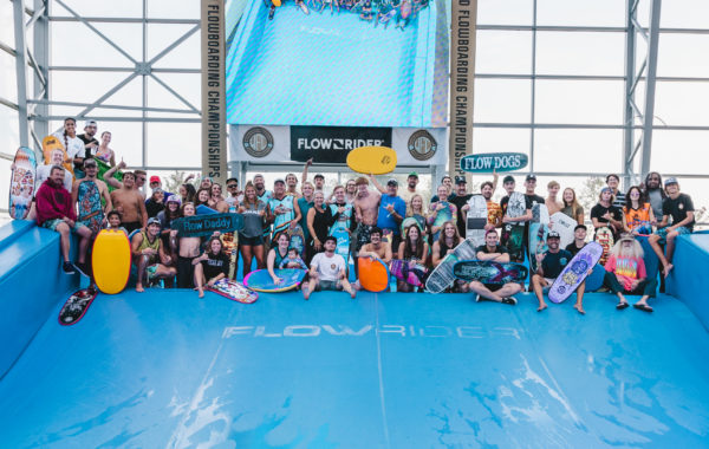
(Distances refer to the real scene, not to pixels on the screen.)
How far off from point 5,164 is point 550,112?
1131 cm

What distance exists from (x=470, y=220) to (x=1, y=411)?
4.73m

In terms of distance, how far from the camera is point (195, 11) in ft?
36.7

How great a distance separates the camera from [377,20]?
1003cm

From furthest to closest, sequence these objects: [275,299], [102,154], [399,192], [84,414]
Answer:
[399,192] → [102,154] → [275,299] → [84,414]

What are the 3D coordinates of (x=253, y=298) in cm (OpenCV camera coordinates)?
(-105, 76, 535)

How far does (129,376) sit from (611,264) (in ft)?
16.3

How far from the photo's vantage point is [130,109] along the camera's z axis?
11.0 metres

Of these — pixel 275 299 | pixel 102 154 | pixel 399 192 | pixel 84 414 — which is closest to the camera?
pixel 84 414

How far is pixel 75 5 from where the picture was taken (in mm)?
11109

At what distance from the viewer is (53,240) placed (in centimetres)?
505

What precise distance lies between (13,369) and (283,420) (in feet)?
7.97

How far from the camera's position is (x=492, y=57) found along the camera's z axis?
37.1 feet

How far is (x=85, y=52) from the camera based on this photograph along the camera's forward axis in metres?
11.1

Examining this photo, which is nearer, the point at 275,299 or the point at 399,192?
the point at 275,299

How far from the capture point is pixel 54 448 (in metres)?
3.56

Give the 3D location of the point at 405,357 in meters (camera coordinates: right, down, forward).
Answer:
(0.46, 1.18, 4.57)

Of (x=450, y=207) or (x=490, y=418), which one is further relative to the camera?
(x=450, y=207)

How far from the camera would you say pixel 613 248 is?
224 inches

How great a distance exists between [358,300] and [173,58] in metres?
8.24

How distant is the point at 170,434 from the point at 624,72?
11.6 m

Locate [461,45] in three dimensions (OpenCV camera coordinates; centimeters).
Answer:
(206, -345, 996)

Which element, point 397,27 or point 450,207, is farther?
point 397,27
